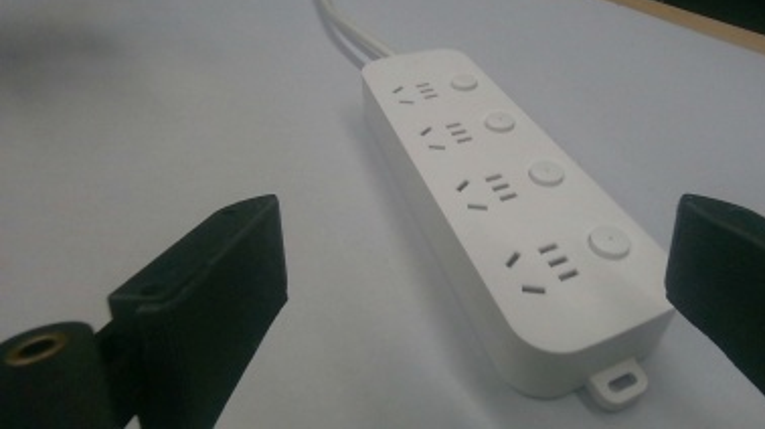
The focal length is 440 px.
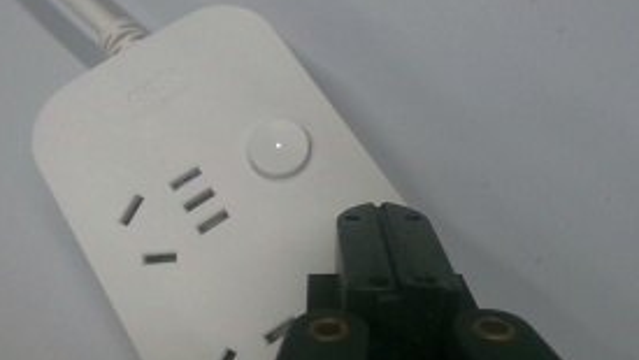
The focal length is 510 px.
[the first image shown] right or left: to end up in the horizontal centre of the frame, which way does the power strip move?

Left

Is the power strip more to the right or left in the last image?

Left

